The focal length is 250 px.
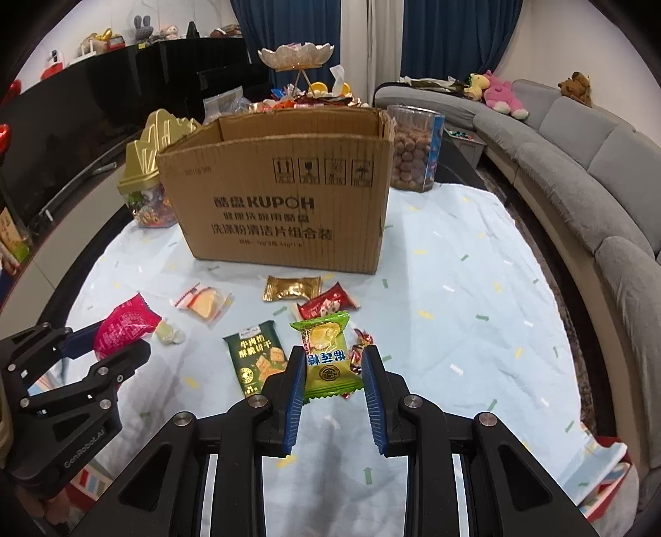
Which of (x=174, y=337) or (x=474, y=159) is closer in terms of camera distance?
(x=174, y=337)

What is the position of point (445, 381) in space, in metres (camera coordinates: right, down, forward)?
(0.098, 0.086, 0.198)

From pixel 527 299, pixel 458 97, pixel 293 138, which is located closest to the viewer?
pixel 293 138

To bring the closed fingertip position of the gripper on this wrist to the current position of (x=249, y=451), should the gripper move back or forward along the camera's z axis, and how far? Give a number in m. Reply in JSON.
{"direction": "back", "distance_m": 0.078}

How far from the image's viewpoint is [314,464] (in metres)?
0.157

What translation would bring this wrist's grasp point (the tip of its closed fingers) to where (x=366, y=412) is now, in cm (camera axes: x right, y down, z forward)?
(2.5, 6.7, 5.6)

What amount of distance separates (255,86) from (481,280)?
2.467 metres

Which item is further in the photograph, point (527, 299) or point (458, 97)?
point (458, 97)

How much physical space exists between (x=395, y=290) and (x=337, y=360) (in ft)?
0.546

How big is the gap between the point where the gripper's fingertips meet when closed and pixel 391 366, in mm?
101

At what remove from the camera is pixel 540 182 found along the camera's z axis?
737mm

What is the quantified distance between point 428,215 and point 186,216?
1.081 feet

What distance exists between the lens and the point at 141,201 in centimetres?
32.1

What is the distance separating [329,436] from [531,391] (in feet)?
0.647

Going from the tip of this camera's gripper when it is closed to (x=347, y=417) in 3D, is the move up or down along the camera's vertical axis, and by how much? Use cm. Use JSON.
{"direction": "down", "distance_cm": 6.9}

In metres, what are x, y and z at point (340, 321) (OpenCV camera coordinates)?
(0.003, 0.019, 0.129)

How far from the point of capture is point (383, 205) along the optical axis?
0.211 m

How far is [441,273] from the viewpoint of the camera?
0.921 ft

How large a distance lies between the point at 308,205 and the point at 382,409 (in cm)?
18.7

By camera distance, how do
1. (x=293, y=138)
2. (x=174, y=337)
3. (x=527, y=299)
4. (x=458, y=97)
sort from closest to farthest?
(x=293, y=138)
(x=174, y=337)
(x=527, y=299)
(x=458, y=97)

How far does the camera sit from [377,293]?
0.264m

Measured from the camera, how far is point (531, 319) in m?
0.230

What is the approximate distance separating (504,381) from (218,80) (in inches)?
85.67

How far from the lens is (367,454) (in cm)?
16.1

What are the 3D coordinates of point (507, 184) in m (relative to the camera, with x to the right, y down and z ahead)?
(1.056, -0.610, 1.206)

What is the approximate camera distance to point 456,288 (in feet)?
0.869

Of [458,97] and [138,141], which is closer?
[138,141]
